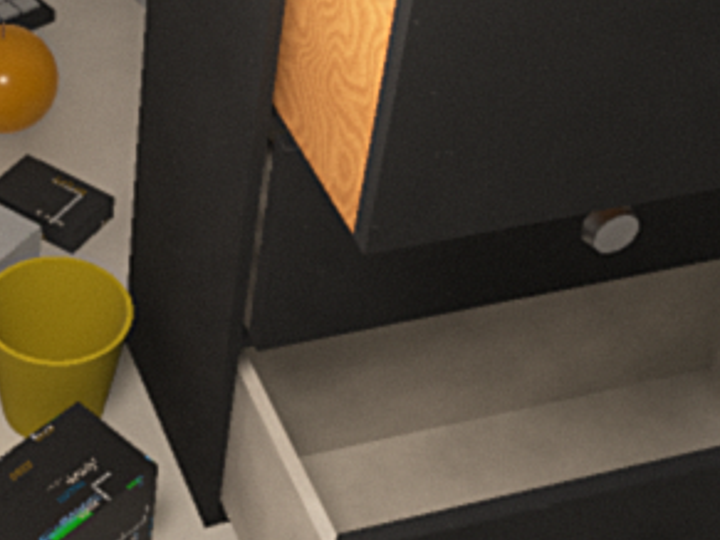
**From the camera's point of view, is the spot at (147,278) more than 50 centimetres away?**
Yep.

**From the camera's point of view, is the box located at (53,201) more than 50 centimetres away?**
Yep.

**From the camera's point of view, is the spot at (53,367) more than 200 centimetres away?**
Nope.

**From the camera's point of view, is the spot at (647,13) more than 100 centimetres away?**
Nope.

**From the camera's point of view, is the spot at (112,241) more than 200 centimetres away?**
Nope.

